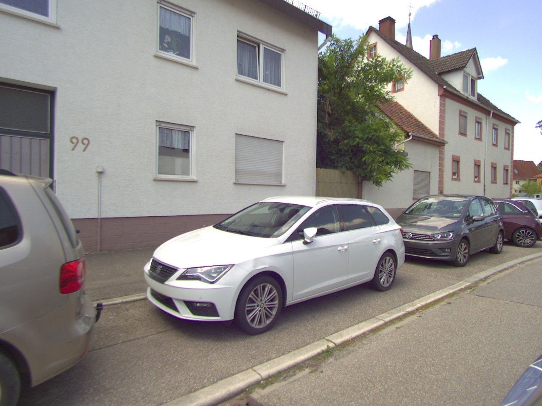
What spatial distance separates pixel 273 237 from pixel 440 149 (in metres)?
17.3

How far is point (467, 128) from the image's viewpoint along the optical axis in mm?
20586

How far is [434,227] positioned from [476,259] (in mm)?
1699

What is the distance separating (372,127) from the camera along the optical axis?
42.3 ft

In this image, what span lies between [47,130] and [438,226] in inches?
337

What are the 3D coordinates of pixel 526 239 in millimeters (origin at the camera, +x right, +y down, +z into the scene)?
(8120, 1122, 10716)

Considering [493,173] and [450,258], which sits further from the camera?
[493,173]

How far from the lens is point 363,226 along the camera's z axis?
4.95 m

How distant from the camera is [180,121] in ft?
28.3

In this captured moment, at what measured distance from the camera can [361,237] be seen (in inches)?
194

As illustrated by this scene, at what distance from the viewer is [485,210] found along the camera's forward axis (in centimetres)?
855

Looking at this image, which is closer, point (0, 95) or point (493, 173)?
point (0, 95)

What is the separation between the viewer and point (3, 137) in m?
6.56

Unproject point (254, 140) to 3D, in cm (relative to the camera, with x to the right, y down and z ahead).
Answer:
(-50, -184, 1027)

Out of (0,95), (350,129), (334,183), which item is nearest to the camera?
(0,95)

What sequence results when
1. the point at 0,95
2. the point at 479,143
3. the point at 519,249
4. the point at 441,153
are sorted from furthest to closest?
the point at 479,143 > the point at 441,153 > the point at 519,249 > the point at 0,95

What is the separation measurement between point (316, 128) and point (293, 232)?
861 cm

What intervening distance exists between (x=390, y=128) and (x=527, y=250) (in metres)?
6.26

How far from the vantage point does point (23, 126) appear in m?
6.78

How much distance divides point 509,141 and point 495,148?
3.12m

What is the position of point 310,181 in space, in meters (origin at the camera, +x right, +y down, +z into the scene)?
(1.41, -0.73, 11.90)

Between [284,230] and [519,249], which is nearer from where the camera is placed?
[284,230]

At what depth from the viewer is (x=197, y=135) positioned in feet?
29.4
